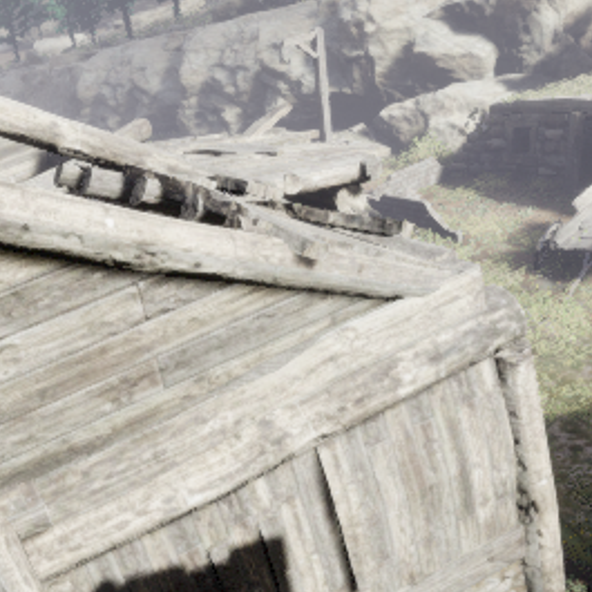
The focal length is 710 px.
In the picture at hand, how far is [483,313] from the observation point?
22.1 feet

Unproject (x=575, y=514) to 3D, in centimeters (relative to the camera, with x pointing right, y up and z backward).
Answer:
(407, -337, -1157)

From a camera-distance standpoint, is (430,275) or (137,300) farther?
(430,275)

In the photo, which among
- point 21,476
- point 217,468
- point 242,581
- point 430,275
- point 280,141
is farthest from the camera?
point 280,141

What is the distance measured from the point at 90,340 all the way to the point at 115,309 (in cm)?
27

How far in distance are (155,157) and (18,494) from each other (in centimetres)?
572

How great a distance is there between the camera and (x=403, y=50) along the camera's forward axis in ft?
95.7

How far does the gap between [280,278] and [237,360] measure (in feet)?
2.35

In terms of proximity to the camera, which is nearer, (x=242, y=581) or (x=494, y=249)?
(x=242, y=581)

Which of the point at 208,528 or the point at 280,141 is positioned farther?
the point at 280,141

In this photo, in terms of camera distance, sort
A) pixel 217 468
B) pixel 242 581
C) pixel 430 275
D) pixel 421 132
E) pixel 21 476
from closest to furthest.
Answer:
pixel 21 476
pixel 217 468
pixel 242 581
pixel 430 275
pixel 421 132

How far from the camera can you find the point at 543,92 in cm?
2441

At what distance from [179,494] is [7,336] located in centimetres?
187

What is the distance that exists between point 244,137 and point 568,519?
333 inches

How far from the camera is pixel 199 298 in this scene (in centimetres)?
517

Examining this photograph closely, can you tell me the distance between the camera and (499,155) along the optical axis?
24860 mm

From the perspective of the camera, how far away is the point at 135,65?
39491 millimetres

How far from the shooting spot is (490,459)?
7.18 meters

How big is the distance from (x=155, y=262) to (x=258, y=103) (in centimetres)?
2910

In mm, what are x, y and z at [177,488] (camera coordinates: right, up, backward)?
(-910, -1488, -5343)

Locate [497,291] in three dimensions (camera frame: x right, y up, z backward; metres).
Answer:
(1.67, -0.02, -6.93)

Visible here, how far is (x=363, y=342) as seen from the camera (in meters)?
6.10

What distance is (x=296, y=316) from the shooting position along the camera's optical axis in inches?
226
